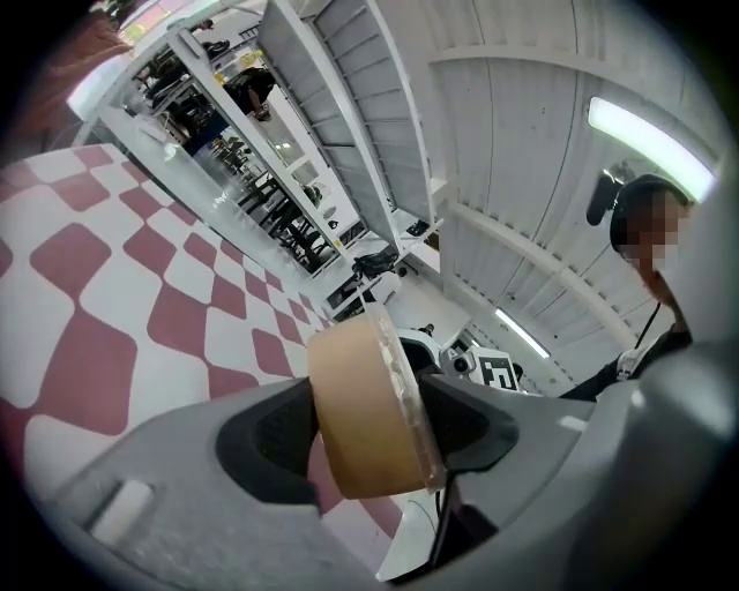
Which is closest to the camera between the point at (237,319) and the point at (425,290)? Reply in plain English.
For the point at (237,319) versus the point at (425,290), closer to the camera is the point at (237,319).
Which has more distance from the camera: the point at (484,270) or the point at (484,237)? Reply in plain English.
Comparing how far the point at (484,237) and the point at (484,270) are from the camera, the farther is the point at (484,270).
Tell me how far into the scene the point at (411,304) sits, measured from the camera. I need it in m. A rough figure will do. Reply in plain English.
From where the picture was taken, the point at (411,304) is about 5.4 meters away.
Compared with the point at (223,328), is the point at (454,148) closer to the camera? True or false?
false
